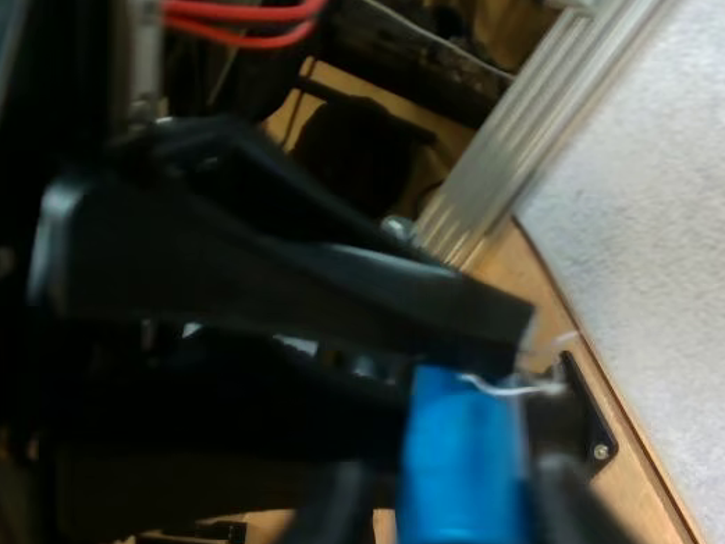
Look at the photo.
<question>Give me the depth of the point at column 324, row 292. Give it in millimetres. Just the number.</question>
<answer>140</answer>
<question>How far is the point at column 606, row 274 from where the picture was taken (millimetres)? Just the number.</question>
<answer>498</answer>
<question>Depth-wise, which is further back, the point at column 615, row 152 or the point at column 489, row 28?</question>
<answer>point at column 489, row 28</answer>
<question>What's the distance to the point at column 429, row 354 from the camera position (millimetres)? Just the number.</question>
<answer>140</answer>
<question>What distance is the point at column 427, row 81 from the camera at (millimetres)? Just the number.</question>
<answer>1809</answer>
